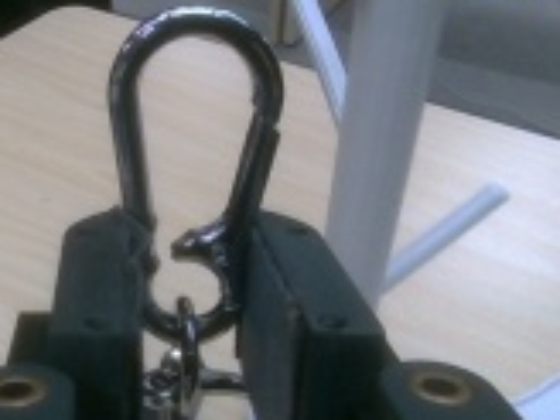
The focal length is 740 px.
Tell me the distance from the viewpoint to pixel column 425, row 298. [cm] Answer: About 36.7cm
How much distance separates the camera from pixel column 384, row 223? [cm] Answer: About 22.5cm
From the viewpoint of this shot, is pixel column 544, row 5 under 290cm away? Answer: Yes
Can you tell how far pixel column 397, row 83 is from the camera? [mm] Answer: About 194mm
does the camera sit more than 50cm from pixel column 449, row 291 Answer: No
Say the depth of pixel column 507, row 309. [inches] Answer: About 14.4in
